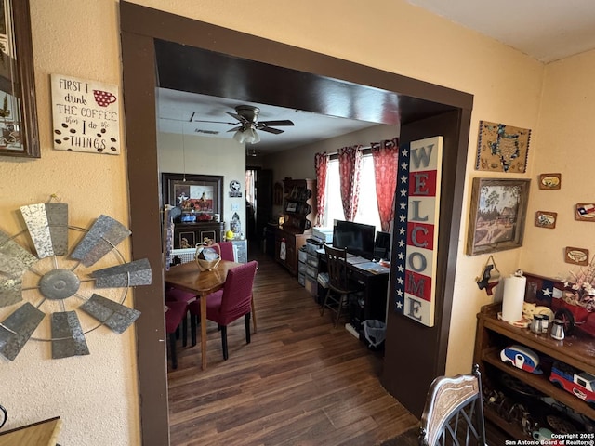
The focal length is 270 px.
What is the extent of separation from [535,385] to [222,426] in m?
1.89

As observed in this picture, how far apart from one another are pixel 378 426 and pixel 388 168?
2.50 meters

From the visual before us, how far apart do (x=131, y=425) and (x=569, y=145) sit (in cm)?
259

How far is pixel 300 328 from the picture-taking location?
9.84 feet

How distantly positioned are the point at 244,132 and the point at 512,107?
2316mm

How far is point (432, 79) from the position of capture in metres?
1.34

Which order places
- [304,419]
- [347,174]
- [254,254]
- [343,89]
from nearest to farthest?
1. [343,89]
2. [304,419]
3. [347,174]
4. [254,254]

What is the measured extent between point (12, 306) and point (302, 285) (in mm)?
3734

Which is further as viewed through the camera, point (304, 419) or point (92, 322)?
point (304, 419)

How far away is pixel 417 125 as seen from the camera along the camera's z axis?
167 centimetres

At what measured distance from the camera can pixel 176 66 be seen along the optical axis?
3.17 ft

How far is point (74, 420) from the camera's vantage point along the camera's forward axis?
2.70 feet

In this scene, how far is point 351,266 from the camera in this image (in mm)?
3014

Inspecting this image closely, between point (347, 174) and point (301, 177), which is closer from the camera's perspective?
point (347, 174)

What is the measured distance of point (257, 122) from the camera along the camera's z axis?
117 inches

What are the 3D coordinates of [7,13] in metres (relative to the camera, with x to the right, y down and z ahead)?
(-0.68, -0.49, 0.63)

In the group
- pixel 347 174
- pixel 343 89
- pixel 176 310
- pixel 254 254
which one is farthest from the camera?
pixel 254 254

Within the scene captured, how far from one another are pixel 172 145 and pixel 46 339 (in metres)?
4.05

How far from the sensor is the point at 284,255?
4.98 m

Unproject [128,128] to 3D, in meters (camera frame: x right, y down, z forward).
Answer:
(-0.50, -0.28, 0.80)

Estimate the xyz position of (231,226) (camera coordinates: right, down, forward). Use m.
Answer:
(-1.20, 0.06, 4.81)

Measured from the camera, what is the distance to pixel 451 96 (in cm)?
139
